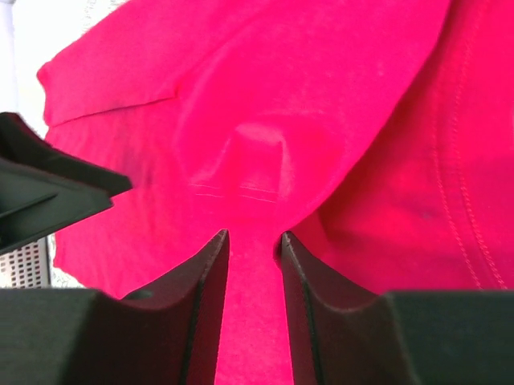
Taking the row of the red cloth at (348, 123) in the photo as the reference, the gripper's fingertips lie below it.
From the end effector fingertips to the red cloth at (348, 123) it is 3 inches.
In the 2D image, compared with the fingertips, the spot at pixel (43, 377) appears lower.
